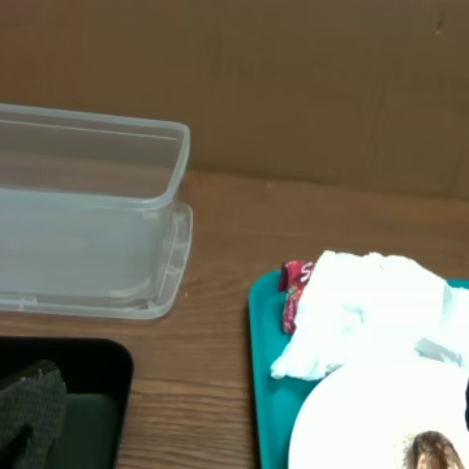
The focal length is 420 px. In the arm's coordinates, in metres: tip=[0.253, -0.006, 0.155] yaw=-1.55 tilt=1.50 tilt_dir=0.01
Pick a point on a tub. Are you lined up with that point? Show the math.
Tub: pixel (8, 196)
Where the gripper would land if lowered straight down: below the picture
Error right in the picture ≈ -0.161 m
Error up in the picture ≈ 0.183 m
Picture right, in the arm's axes = (cos(yaw), sin(yaw)) = (cos(-1.55), sin(-1.55)) = (0.021, -1.000)
Picture up, in the arm's axes = (-sin(yaw), cos(yaw)) = (1.000, 0.021)
Move = error right × picture right + error up × picture up = -0.161 × (0.021, -1.000) + 0.183 × (1.000, 0.021) = (0.180, 0.165) m
Target = tip + move = (0.253, -0.006) + (0.180, 0.165) = (0.433, 0.159) m
Length of the move = √(0.180² + 0.165²) = 0.244 m
Lined up (within 0.02 m)? 0.244 ≥ 0.02, so no
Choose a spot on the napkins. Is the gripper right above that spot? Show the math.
Napkins: pixel (384, 319)
Where the gripper would land if lowered straight down: below the picture
Error right in the picture ≈ 0.111 m
Error up in the picture ≈ 0.186 m
Picture right, in the arm's axes = (cos(yaw), sin(yaw)) = (cos(-1.55), sin(-1.55)) = (0.021, -1.000)
Picture up, in the arm's axes = (-sin(yaw), cos(yaw)) = (1.000, 0.021)
Move = error right × picture right + error up × picture up = 0.111 × (0.021, -1.000) + 0.186 × (1.000, 0.021) = (0.188, -0.107) m
Target = tip + move = (0.253, -0.006) + (0.188, -0.107) = (0.441, -0.113) m
Length of the move = √(0.188² + (-0.107)²) = 0.216 m
Lined up (within 0.02 m)? 0.216 ≥ 0.02, so no
